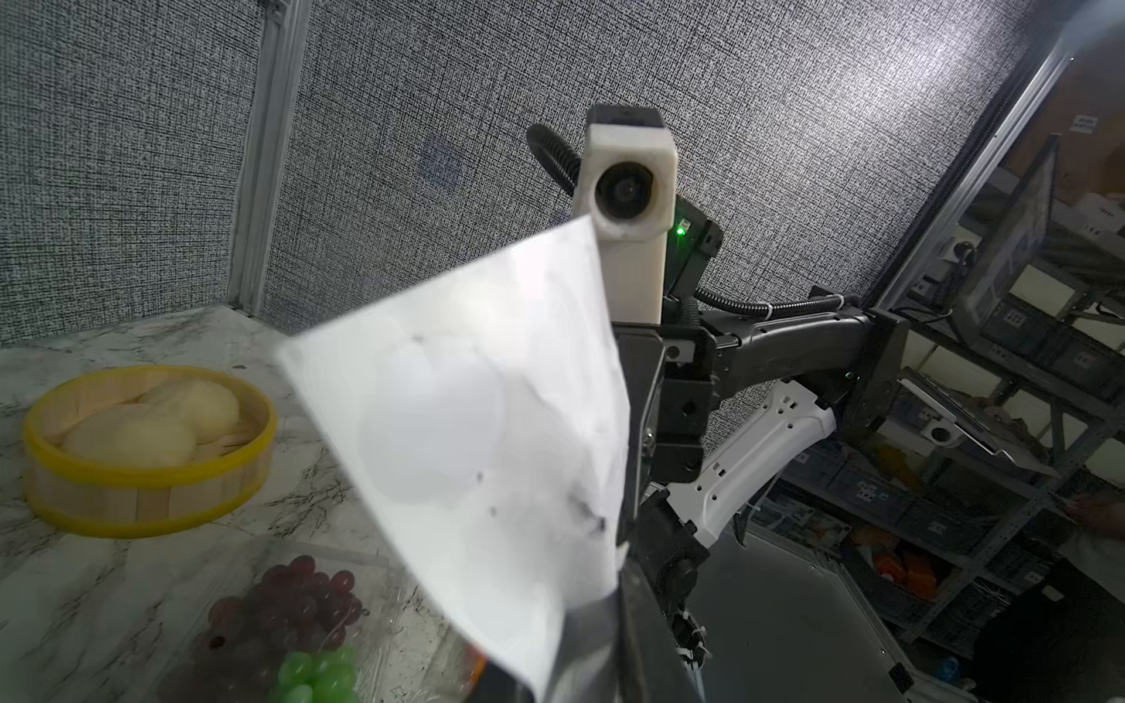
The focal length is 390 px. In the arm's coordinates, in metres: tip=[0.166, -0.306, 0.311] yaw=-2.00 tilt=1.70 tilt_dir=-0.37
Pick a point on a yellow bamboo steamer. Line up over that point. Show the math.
Yellow bamboo steamer: at (158, 508)
Where the gripper would land: below the image
Offset right in the image ~ -0.263 m
Offset up in the image ~ 0.194 m
Image right, in the arm's axes = (cos(yaw), sin(yaw)) = (cos(-2.00), sin(-2.00)) = (-0.416, -0.909)
Image up, in the arm's axes = (-sin(yaw), cos(yaw)) = (0.909, -0.416)
Move = offset right * image right + offset up * image up = -0.263 * (-0.416, -0.909) + 0.194 * (0.909, -0.416) = (0.286, 0.158) m
Target = tip + move = (0.166, -0.306) + (0.286, 0.158) = (0.452, -0.148) m
Length of the move = sqrt(0.286**2 + 0.158**2) = 0.327 m
Lined up before moving (within 0.02 m)? 0.327 >= 0.02, so no
